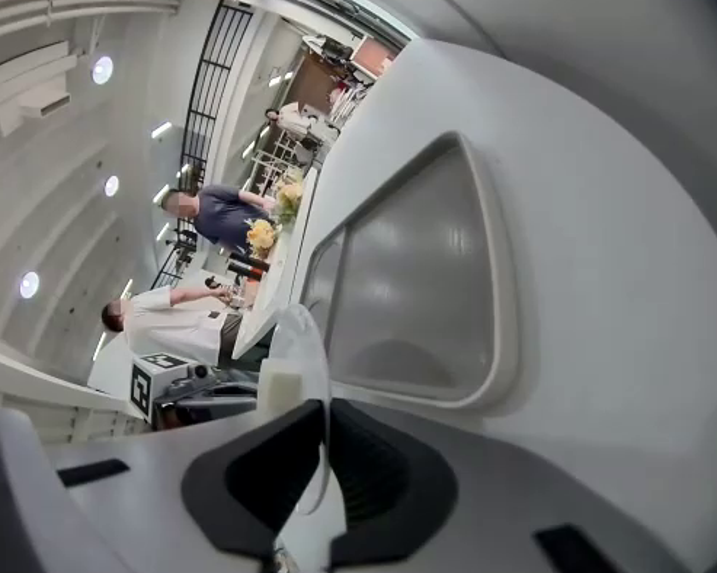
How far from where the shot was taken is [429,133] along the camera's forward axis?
261 mm

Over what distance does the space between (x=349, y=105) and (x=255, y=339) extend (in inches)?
157.36

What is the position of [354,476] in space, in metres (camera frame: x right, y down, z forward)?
(0.001, 0.083, 0.078)

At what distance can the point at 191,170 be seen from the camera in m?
4.149

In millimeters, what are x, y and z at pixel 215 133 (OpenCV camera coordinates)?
(-2996, -3441, 3581)

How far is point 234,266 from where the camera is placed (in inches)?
35.66

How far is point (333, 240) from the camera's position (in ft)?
1.178

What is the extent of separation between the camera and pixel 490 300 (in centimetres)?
12.8

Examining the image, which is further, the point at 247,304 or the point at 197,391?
the point at 247,304

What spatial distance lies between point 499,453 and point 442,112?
0.365m

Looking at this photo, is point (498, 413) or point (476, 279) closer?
point (498, 413)

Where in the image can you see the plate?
(295, 355)

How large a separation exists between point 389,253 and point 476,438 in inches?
7.17

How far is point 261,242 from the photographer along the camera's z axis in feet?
3.105

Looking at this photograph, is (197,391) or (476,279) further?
(197,391)

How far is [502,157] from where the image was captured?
14.9 cm

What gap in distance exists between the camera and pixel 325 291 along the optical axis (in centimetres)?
32.1

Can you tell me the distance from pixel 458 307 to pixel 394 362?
0.071m
